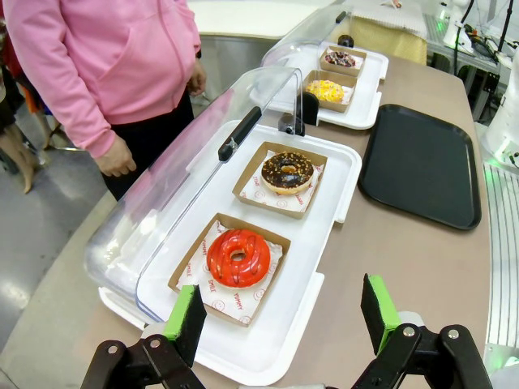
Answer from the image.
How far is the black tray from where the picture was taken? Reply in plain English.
The distance between the lens and the black tray is 56.2 centimeters.

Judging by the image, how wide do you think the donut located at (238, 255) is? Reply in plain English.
The true width of the donut located at (238, 255) is 9.0 centimeters.

